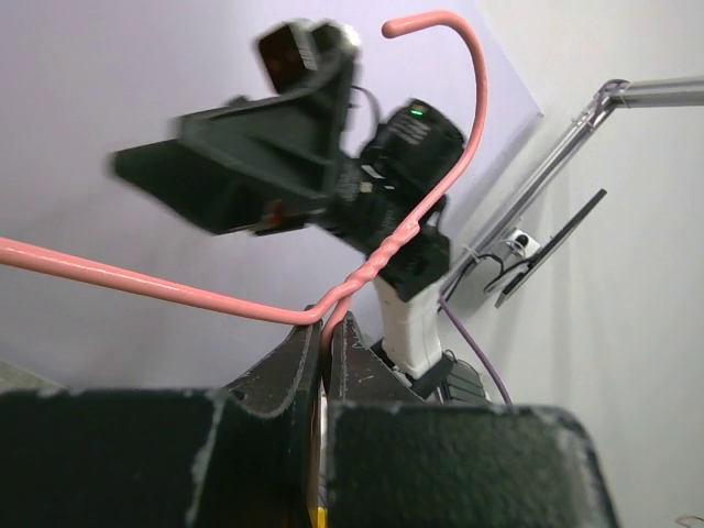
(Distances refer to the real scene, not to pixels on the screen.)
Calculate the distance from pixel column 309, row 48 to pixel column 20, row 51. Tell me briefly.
It's about 45 cm.
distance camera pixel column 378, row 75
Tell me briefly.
It's roughly 70 cm from the lens.
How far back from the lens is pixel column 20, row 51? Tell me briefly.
Maybe 52 cm.
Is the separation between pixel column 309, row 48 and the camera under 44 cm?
Yes
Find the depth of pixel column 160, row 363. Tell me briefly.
It's 70 cm away.
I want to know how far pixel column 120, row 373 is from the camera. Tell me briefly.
68 cm, roughly.
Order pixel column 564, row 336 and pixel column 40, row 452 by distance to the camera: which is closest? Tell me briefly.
Closer: pixel column 40, row 452
